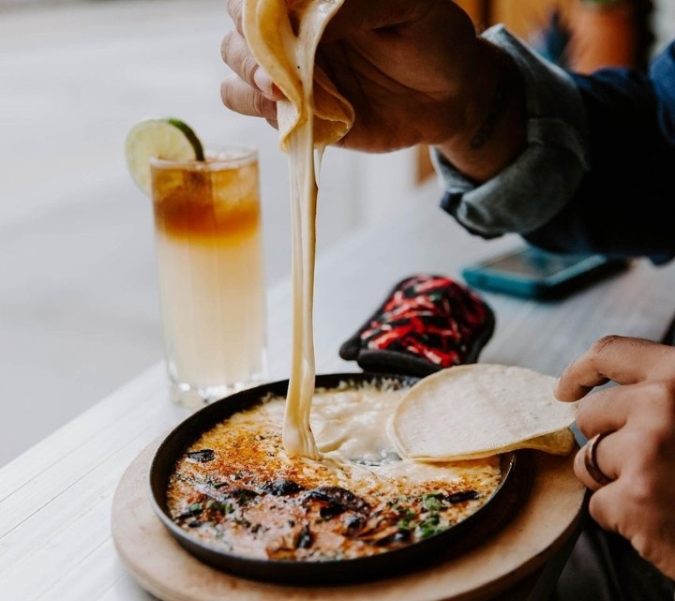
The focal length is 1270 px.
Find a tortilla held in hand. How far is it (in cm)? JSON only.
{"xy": [482, 414], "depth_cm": 73.7}
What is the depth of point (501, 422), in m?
0.725
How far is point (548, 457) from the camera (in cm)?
71.3
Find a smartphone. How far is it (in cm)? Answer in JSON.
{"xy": [540, 273], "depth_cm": 105.0}
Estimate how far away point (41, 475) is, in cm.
73.6
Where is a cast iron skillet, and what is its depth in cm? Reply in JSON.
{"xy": [333, 567], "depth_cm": 60.0}
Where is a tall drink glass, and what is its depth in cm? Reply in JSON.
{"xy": [211, 273], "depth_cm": 80.3}
